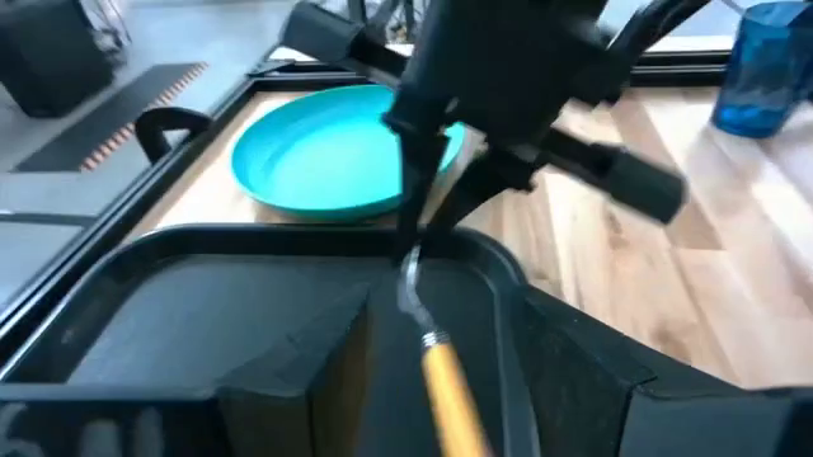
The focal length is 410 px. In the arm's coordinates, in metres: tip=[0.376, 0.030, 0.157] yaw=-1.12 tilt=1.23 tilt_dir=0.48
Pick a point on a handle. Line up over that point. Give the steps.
Handle: pixel (461, 433)
Spot straight below the gripper: (451, 379)
Gap right in the picture: about 0.002 m
Gap up in the picture: about -0.020 m
Picture right, in the arm's axes = (cos(yaw), sin(yaw)) = (cos(-1.12), sin(-1.12)) = (0.436, -0.900)
Picture up, in the arm's axes = (-sin(yaw), cos(yaw)) = (0.900, 0.436)
Move = gap right * picture right + gap up * picture up = 0.002 * (0.436, -0.900) + (-0.020) * (0.900, 0.436) = (-0.017, -0.011) m
Target = tip + move = (0.376, 0.030) + (-0.017, -0.011) = (0.359, 0.019) m
Length of the move = sqrt((-0.017)^2 + (-0.011)^2) = 0.02025 m
Lined up before moving (within 0.02 m)? 0.02025 >= 0.02, so no
